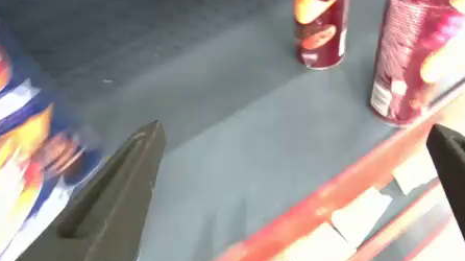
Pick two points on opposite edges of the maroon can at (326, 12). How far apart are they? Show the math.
Real size ≈ 6.3 cm
Endpoints: (294, 12), (347, 12)
Apparent size = 347 − 294 = 53 px
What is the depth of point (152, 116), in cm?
43.1
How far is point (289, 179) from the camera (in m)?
0.351
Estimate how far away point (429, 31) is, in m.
0.289
